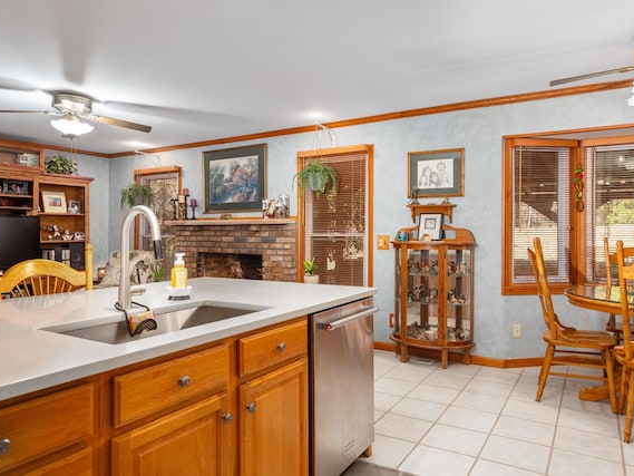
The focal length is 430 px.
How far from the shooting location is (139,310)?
171 centimetres

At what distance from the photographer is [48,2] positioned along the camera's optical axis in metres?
2.42

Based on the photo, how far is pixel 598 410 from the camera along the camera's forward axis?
2985mm

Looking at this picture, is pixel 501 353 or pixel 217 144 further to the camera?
pixel 217 144

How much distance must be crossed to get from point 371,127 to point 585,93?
6.53ft

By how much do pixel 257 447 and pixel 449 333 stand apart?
9.37 feet

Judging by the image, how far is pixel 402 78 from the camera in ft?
11.6

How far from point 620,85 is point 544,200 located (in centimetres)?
110

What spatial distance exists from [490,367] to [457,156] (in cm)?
203

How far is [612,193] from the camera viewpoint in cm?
385

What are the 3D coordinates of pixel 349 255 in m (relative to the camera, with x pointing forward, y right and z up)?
(4.89, 0.37, -0.20)

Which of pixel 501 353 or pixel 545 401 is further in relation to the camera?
pixel 501 353

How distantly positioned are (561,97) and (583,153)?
1.88 feet

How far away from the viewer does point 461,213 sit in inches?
164

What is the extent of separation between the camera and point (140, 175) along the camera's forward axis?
21.8 feet

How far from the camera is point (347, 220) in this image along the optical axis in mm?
4899

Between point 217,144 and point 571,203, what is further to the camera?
point 217,144

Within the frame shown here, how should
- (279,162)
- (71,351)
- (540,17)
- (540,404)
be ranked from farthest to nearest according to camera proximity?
(279,162), (540,404), (540,17), (71,351)

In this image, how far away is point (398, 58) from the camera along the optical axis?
3.15 metres

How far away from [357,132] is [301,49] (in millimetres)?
1859

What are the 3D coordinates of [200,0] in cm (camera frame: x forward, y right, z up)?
(239, -65, 131)

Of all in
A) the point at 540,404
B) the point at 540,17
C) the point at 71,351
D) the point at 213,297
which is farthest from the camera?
the point at 540,404

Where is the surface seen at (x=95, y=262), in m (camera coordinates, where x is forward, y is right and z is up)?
(6.89, -3.53, -0.39)
